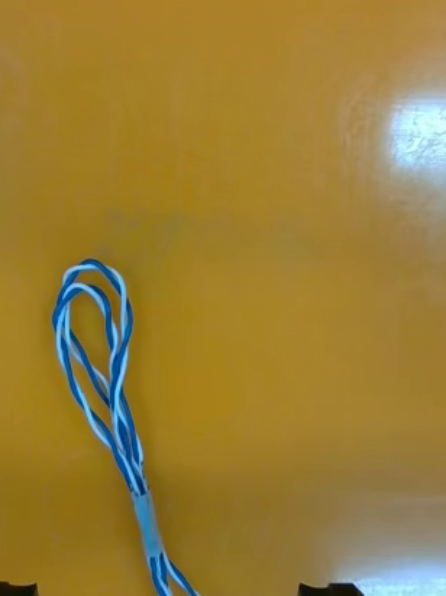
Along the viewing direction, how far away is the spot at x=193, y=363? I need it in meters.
about 0.139 meters

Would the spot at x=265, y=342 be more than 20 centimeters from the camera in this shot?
nope

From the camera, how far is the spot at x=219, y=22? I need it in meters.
about 0.124 meters

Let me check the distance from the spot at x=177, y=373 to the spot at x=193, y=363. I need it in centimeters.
about 0.5 centimeters

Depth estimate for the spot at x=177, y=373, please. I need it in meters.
about 0.139 meters

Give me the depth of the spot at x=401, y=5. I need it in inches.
about 5.1 inches

